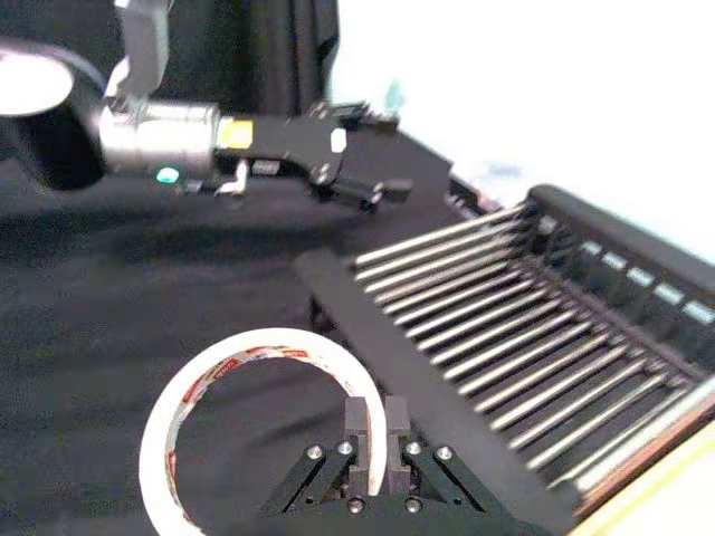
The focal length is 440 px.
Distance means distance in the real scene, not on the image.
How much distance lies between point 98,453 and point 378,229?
1.091 ft

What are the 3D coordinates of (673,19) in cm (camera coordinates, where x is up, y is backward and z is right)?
(21.5, -36.8, 26.4)

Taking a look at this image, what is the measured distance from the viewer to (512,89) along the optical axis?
0.549 meters

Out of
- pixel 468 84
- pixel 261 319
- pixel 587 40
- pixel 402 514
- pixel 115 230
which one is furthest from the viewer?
pixel 468 84

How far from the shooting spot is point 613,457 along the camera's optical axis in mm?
201

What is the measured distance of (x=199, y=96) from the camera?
1.006m

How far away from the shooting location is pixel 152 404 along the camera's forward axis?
305 mm

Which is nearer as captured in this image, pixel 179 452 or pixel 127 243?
pixel 179 452

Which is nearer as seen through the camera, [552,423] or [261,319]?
[552,423]

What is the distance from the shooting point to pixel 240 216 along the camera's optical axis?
0.514m

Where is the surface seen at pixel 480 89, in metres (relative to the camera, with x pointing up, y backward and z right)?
(0.254, -0.600, 0.165)

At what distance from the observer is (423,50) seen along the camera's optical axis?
0.697 meters

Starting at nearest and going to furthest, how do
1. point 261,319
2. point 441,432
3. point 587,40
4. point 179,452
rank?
point 441,432 → point 179,452 → point 261,319 → point 587,40

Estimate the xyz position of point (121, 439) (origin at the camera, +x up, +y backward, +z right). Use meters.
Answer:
(-0.107, -0.283, -0.155)

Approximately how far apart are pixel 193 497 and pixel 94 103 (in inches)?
10.96

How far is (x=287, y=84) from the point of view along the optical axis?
1.014 meters

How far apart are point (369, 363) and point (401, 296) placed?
154mm

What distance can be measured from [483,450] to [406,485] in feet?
0.190

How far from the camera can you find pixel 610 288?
15.23 inches

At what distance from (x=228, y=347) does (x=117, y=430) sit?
166 millimetres

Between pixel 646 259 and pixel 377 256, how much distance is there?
0.669ft

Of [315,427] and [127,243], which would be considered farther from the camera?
[127,243]

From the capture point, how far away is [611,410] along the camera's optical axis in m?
0.300
